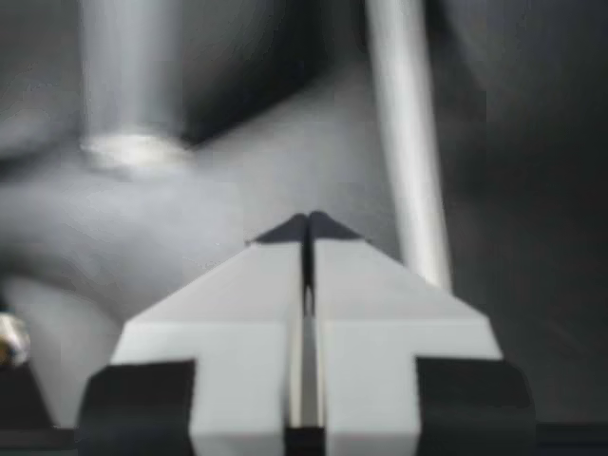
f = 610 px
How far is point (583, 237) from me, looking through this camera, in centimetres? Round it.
Approx. 15 centimetres
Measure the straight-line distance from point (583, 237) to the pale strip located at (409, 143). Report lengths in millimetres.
Approx. 51 millimetres
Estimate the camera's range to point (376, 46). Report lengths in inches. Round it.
Approx. 7 inches
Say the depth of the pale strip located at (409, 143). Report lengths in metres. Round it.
Approx. 0.17 metres
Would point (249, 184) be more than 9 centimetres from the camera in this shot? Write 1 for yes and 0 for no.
1
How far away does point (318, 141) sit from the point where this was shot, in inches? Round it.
Approx. 7 inches
